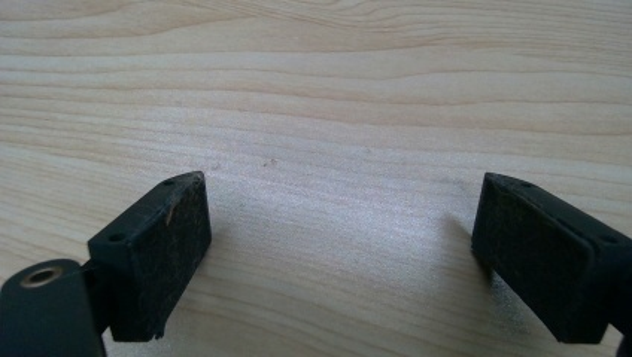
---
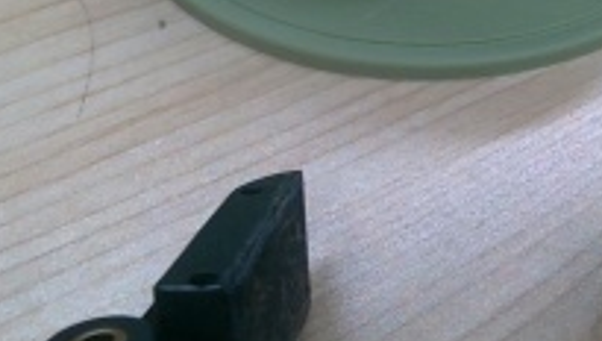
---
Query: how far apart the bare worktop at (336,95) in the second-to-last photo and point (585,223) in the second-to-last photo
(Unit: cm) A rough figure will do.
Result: About 10cm.
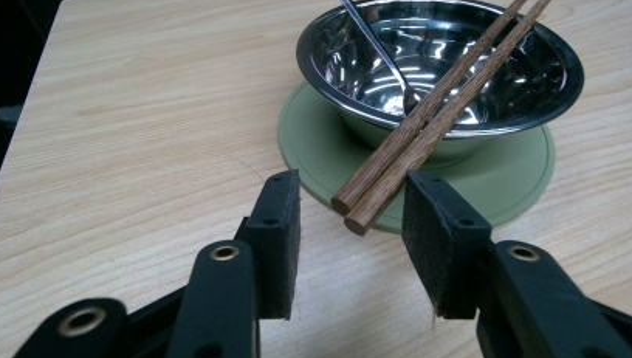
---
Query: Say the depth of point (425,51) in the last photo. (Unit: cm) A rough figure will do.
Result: About 26cm.
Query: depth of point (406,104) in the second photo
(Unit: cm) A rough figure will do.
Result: About 17cm.
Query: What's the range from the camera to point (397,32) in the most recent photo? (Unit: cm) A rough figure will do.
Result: About 25cm.
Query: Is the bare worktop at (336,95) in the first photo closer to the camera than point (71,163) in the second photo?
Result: Yep.
